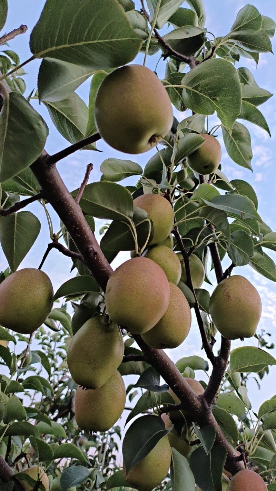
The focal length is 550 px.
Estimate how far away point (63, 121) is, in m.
0.580
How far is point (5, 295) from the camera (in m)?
0.547
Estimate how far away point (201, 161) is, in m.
0.689
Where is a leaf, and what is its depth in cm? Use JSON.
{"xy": [214, 90], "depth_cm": 55.3}
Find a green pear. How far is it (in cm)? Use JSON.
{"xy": [132, 110], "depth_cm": 41.3}
